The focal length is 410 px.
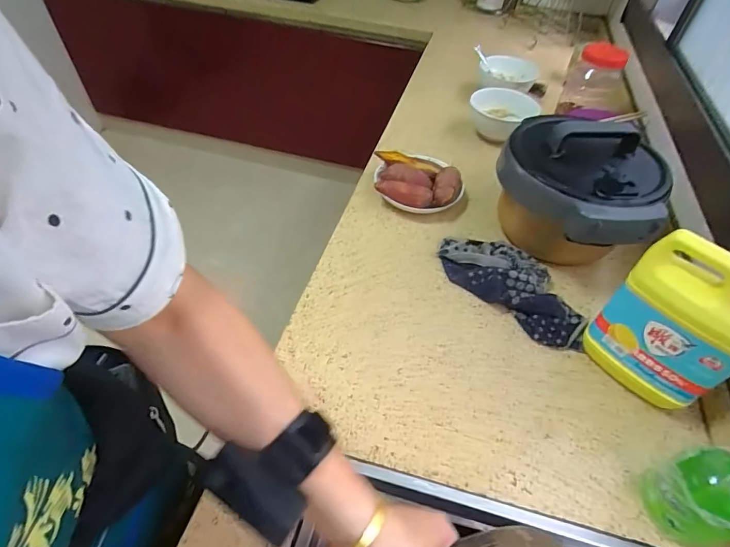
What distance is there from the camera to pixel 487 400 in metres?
0.540

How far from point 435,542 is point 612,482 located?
28.8cm

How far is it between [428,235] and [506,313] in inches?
8.02

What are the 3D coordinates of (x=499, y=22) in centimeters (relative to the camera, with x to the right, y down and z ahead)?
(52.8, -97.9, 157.4)

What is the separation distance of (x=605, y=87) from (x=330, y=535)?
1118 millimetres

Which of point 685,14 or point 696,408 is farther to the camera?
point 685,14

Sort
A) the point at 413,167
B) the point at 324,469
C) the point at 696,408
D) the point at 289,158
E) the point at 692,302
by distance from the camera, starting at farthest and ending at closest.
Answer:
the point at 289,158
the point at 413,167
the point at 696,408
the point at 692,302
the point at 324,469

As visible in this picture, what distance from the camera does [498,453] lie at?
0.495 metres

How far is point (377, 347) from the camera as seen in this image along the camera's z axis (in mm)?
589

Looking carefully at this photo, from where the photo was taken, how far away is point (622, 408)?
54.3cm

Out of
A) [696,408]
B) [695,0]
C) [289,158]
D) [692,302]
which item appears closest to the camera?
[692,302]

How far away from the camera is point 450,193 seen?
0.753 metres

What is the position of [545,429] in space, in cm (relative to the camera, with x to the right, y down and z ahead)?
(23.4, 20.0, 51.8)

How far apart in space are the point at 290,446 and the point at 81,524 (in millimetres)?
237

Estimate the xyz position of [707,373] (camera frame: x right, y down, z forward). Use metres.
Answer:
(0.392, 0.114, 0.453)

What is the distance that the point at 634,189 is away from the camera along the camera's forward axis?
57.6cm

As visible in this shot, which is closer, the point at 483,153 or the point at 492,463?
the point at 492,463

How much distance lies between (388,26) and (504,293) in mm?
1380

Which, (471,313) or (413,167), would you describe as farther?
(413,167)

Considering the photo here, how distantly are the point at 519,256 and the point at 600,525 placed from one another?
0.381 m

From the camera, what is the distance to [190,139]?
241.7 centimetres

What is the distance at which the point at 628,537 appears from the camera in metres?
0.444

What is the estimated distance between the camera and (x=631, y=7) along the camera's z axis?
1294mm
